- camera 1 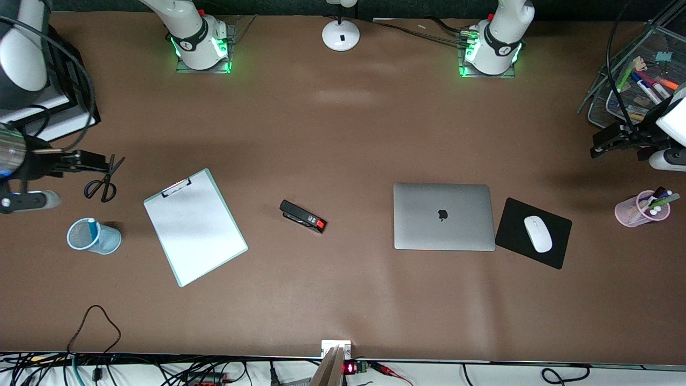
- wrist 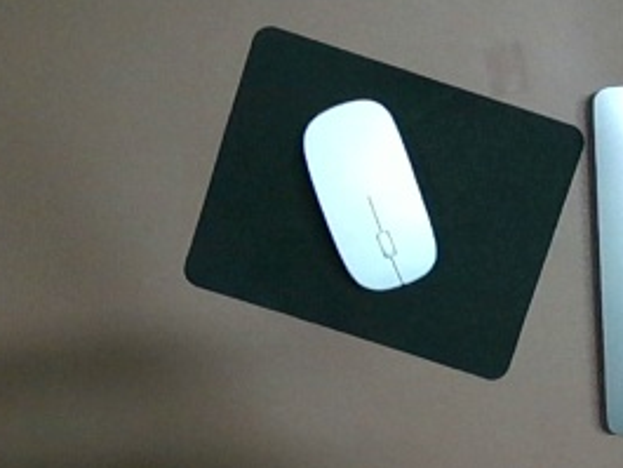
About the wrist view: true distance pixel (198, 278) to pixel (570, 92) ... 25 cm.
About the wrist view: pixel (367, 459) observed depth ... 56 cm.
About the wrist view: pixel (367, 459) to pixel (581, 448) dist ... 13 cm.
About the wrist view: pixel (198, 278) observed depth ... 57 cm.
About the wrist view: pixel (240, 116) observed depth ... 56 cm.
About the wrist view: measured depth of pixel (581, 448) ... 54 cm.
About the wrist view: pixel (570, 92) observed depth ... 53 cm.
